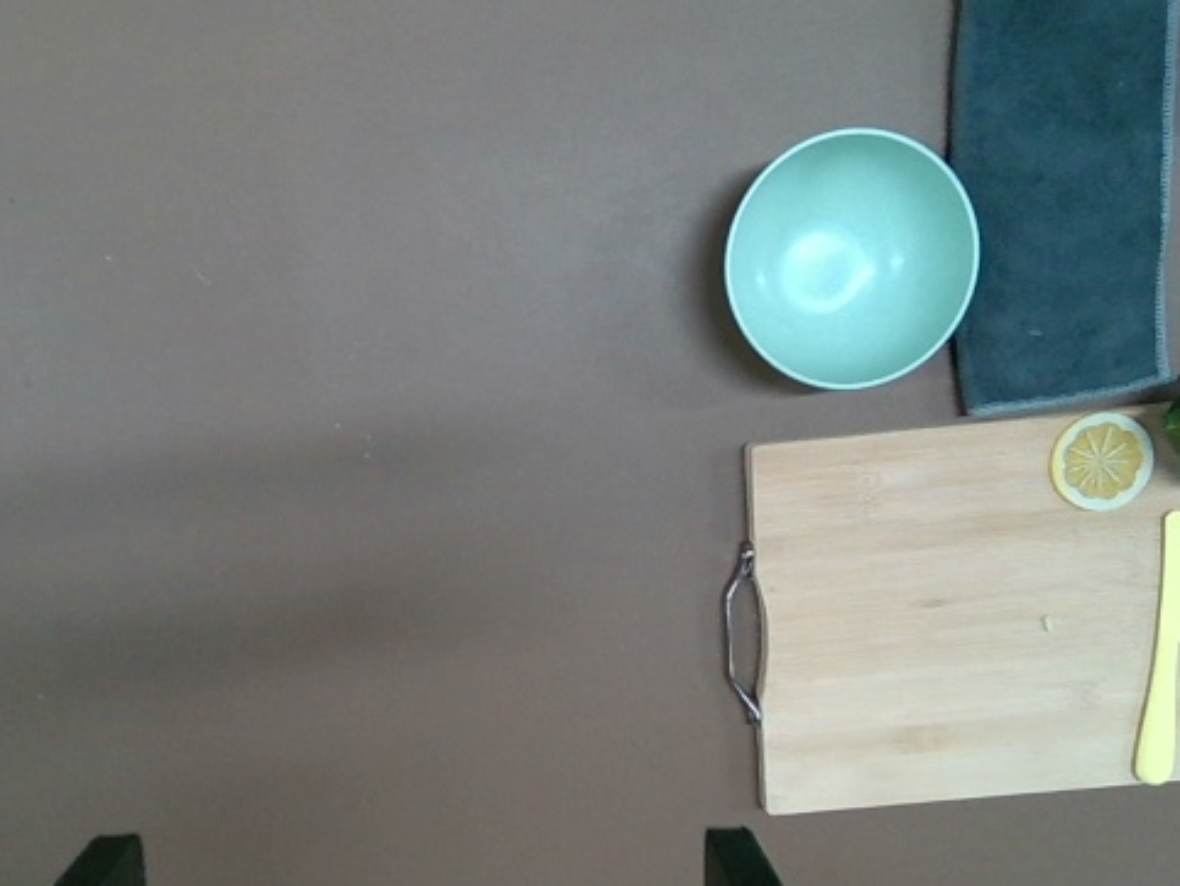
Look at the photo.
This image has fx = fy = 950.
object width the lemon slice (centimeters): 5.9
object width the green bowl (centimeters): 12.9
